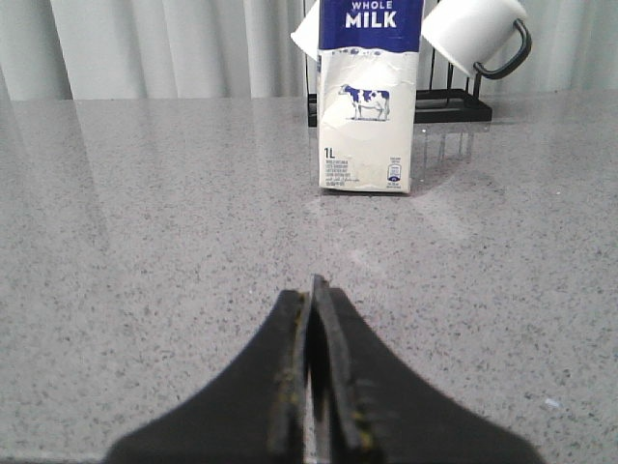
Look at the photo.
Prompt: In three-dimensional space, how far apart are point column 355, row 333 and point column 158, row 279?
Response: About 0.221 m apart.

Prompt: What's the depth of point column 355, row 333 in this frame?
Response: That's 0.092 m.

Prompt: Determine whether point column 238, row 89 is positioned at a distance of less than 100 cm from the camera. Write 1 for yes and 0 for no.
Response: 1

